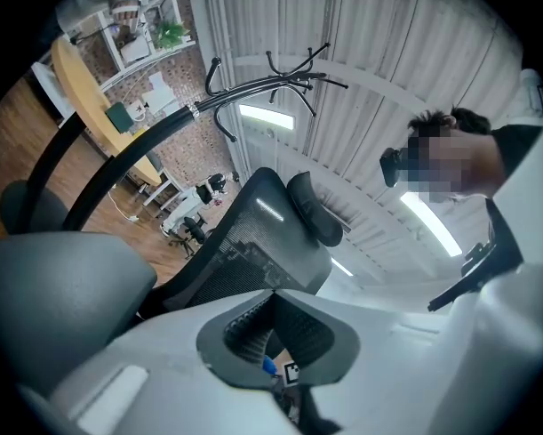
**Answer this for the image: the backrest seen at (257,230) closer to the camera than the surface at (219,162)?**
yes

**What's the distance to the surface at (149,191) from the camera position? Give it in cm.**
211.9 centimeters

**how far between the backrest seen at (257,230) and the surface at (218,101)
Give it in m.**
0.385 meters

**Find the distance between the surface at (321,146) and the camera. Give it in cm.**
211.7 centimeters

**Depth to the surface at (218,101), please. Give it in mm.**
295 millimeters

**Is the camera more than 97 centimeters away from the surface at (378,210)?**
yes

